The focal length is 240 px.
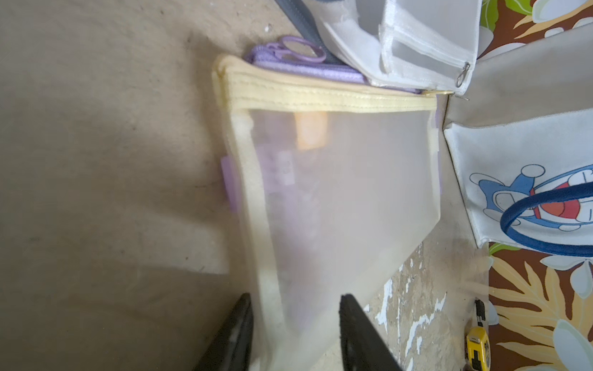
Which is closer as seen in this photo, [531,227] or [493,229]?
[531,227]

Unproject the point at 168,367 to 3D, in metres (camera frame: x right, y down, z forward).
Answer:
(-0.040, 0.053, 0.079)

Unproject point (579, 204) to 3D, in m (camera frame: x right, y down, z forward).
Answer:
(0.378, 0.023, 0.322)

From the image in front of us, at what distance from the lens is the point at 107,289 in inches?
2.65

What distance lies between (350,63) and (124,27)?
96 millimetres

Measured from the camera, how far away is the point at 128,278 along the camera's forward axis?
0.071 metres

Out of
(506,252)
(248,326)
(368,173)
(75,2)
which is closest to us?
(75,2)

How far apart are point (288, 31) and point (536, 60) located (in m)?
0.395

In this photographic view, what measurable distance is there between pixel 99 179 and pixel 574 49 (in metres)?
0.487

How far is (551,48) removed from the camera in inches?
12.10

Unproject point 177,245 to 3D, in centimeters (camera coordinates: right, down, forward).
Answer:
(-3.9, 1.8, 8.0)

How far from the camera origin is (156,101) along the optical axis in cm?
7.5

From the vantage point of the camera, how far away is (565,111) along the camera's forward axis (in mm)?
255

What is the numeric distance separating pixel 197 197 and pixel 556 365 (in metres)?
0.845

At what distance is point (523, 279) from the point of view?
24.37 inches

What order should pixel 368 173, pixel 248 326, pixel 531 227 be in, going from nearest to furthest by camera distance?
pixel 248 326 < pixel 368 173 < pixel 531 227

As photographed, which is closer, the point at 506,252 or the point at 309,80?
the point at 309,80

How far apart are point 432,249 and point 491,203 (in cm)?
20.1

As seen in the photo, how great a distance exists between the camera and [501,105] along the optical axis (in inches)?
12.27

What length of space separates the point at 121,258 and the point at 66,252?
0.040 ft

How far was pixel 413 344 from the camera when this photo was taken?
0.233 m

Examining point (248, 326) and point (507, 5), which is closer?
point (248, 326)

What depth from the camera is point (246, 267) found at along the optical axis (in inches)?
3.91
